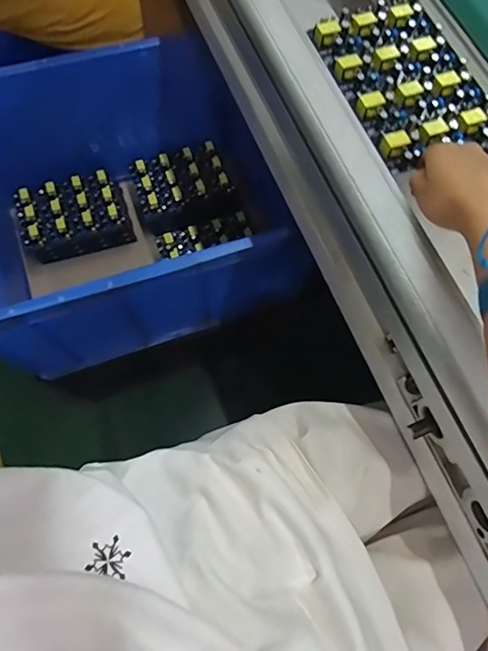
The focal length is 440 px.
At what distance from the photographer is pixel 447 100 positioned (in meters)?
0.418

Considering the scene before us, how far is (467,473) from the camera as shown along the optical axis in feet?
1.217

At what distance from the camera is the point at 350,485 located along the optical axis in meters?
0.429

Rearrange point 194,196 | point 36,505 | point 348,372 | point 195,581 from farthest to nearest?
point 348,372 → point 194,196 → point 195,581 → point 36,505

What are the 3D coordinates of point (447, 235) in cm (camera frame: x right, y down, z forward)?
(17.5, -7.7, 37.2)

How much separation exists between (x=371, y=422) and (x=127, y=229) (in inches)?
25.11

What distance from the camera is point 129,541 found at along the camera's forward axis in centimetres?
32.9

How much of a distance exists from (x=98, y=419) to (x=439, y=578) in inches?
34.59

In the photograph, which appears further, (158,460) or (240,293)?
(240,293)

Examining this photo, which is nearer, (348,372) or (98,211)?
(98,211)

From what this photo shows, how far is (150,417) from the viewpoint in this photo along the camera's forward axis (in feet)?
3.692

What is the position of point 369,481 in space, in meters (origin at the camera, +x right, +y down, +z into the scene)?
(0.126, 0.157, 0.436)

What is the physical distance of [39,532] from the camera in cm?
27.6

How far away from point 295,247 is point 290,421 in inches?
13.41

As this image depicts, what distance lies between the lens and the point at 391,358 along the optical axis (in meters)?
0.452

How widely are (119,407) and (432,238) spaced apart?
914mm

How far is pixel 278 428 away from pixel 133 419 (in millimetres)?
738

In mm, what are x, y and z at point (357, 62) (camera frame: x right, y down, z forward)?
(111, -255, 427)

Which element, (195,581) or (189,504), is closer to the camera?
(195,581)

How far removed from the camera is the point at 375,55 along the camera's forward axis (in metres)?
0.434

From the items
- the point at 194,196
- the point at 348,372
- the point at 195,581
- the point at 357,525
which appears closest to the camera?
the point at 195,581

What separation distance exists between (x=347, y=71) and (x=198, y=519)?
1.455ft

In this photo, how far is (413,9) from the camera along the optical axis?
46.0 centimetres
